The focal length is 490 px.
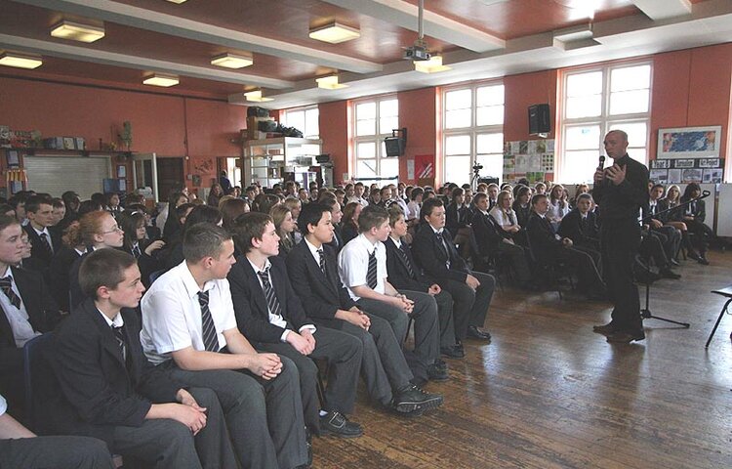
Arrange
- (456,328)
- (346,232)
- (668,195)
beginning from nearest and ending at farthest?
1. (456,328)
2. (346,232)
3. (668,195)

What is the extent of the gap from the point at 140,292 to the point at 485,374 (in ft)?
7.98

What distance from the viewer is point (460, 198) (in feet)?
23.0

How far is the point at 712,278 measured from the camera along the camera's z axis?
20.7 ft

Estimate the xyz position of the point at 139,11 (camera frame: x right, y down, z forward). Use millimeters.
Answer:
(-3113, -3059, 6707)

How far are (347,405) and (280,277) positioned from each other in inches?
31.7

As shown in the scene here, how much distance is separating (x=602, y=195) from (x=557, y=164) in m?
6.95

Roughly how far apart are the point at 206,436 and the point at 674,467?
217cm

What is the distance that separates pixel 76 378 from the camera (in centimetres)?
172

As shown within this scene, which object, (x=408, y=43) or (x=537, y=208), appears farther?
(x=408, y=43)

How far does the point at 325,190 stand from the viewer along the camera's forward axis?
8.14m

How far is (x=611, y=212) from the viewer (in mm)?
3963

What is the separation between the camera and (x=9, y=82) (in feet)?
34.7

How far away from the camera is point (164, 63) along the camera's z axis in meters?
10.1

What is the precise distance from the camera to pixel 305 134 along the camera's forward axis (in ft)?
50.4

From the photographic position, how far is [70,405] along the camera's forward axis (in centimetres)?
177

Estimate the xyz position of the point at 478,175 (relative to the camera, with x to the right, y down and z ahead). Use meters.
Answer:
(2.59, -1.36, 11.23)

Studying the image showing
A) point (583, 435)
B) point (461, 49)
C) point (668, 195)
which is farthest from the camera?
point (461, 49)

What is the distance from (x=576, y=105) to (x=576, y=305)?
6.53m

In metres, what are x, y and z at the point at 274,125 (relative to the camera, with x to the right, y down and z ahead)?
(-2.62, -3.13, 14.06)

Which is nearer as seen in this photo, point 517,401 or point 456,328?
point 517,401

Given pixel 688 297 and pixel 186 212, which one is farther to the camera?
pixel 688 297

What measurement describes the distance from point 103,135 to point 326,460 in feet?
39.4
